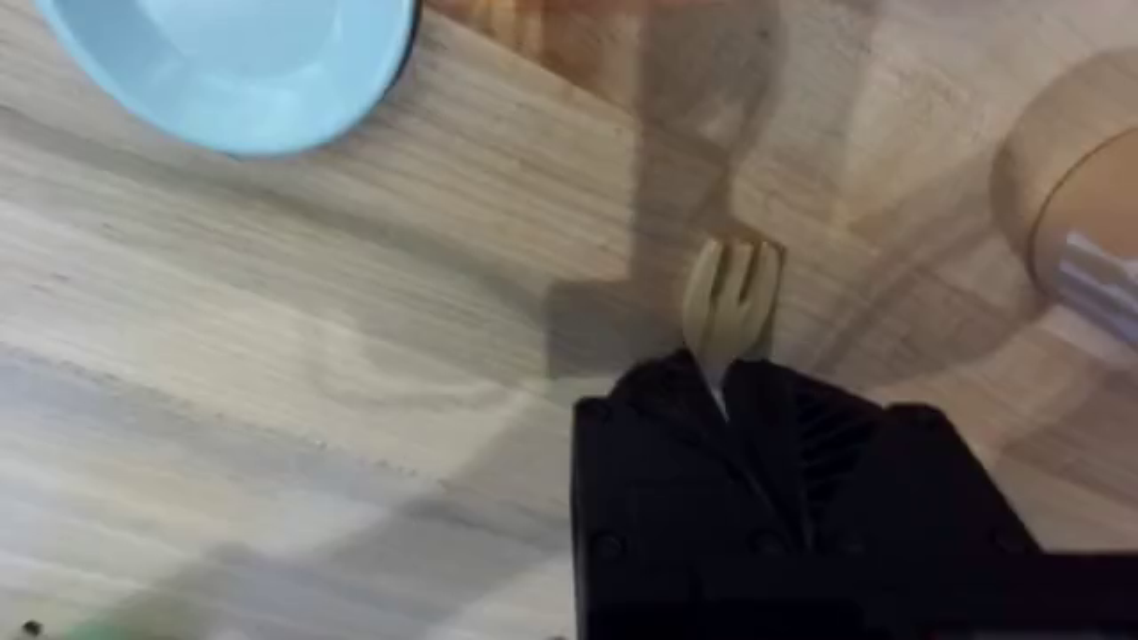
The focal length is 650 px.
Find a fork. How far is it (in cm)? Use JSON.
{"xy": [729, 306], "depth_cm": 19.9}
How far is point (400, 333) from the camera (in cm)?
19.5
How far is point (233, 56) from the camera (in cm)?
15.0
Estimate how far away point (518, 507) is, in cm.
23.5
